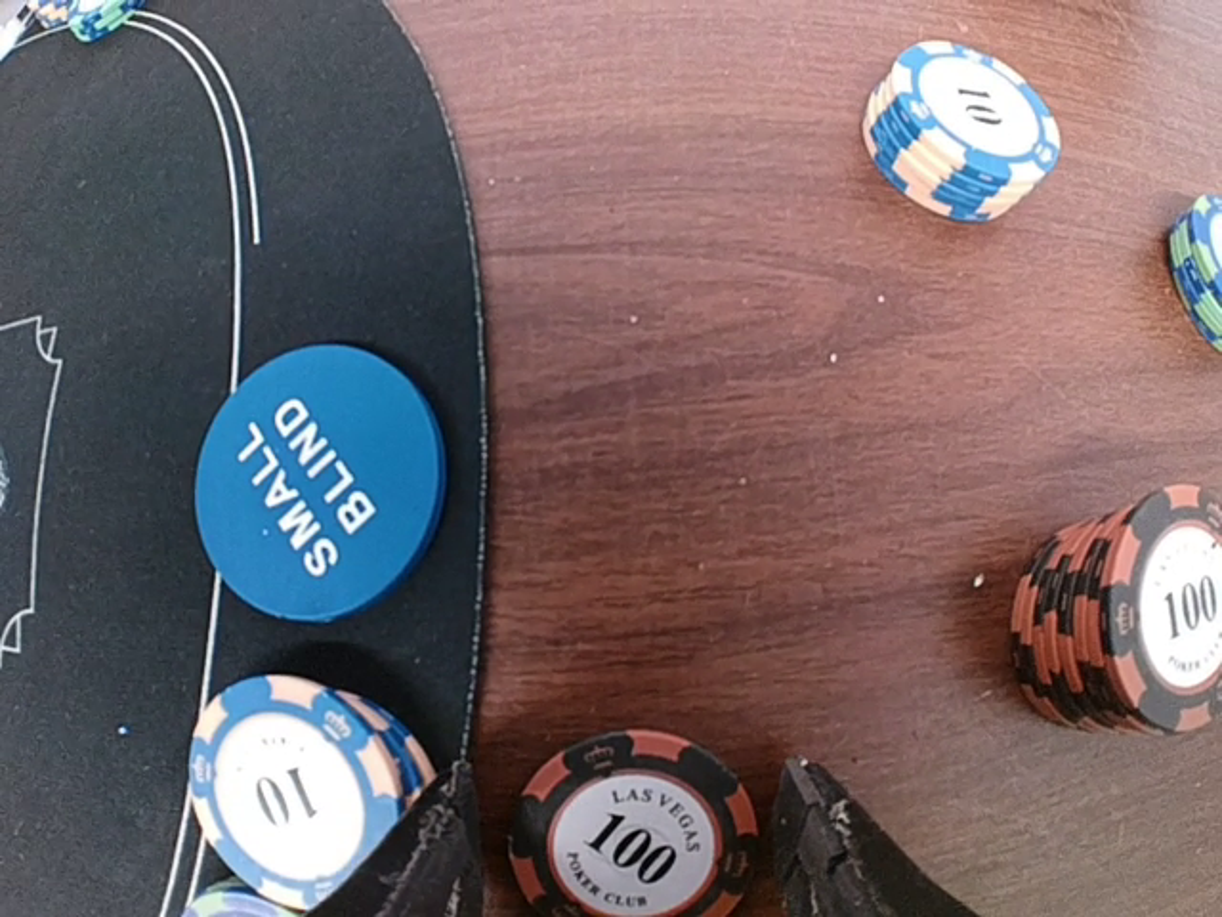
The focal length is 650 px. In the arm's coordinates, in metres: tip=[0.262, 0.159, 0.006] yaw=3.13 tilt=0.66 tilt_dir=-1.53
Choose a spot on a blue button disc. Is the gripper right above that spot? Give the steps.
Blue button disc: at (319, 476)
Going straight down, the gripper lands at: (630, 800)
Error right in the image ~ -0.052 m
Error up in the image ~ 0.051 m
Image right, in the arm's axes = (cos(yaw), sin(yaw)) = (cos(3.13), sin(3.13)) = (-1.000, 0.012)
Image up, in the arm's axes = (-sin(yaw), cos(yaw)) = (-0.012, -1.000)
Move = error right * image right + error up * image up = -0.052 * (-1.000, 0.012) + 0.051 * (-0.012, -1.000) = (0.051, -0.052) m
Goal = tip + move = (0.262, 0.159) + (0.051, -0.052) = (0.313, 0.107) m
Distance to move = sqrt(0.051**2 + (-0.052)**2) = 0.073 m
Lined up (within 0.02 m)? 0.073 >= 0.02, so no
